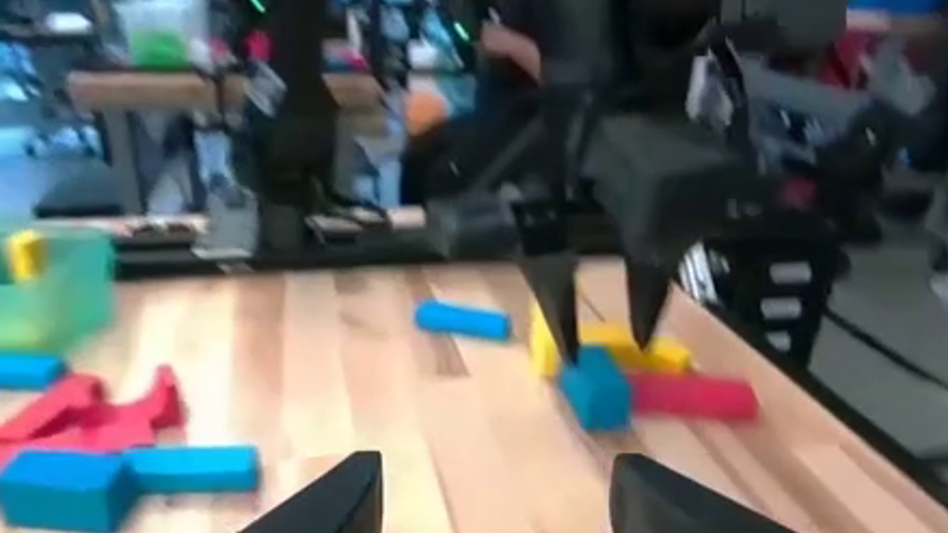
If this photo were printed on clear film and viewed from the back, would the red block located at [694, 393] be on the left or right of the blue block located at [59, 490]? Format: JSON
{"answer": "left"}
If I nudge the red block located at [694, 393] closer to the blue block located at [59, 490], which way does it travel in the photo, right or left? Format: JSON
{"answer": "left"}
